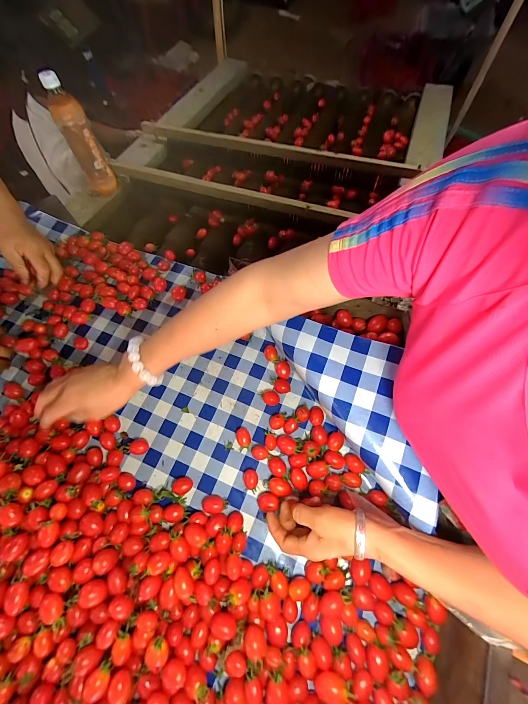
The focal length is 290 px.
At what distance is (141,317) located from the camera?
0.56 meters

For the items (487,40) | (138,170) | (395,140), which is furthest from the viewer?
(487,40)

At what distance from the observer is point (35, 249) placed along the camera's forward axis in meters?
0.48

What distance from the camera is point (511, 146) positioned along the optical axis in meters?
0.17

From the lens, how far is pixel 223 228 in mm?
707

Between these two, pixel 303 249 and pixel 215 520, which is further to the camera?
pixel 215 520

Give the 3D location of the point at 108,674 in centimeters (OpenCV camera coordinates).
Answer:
(-18.3, 37.9, 33.9)

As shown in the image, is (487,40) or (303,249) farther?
(487,40)

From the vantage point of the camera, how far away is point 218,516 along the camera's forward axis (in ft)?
1.38

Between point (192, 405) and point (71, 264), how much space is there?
0.43 meters

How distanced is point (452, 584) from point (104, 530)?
0.43m

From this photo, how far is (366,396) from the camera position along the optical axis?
0.38m

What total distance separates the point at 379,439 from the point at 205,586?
11.57 inches

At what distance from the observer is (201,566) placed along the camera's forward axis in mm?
390

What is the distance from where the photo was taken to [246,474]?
44.0 cm

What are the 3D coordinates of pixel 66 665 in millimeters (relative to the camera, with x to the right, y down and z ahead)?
(-233, 371, 340)

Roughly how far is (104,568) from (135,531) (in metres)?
0.05

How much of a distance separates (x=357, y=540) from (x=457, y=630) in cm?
17.5

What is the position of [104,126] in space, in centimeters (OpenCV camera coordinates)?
(-79.4, -112.0, 143.0)

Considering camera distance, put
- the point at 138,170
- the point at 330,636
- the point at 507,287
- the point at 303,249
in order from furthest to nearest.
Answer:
the point at 138,170 → the point at 330,636 → the point at 303,249 → the point at 507,287

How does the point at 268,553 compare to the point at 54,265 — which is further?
the point at 54,265

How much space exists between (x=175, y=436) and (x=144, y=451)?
1.97 inches

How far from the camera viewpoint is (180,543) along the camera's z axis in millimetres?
388
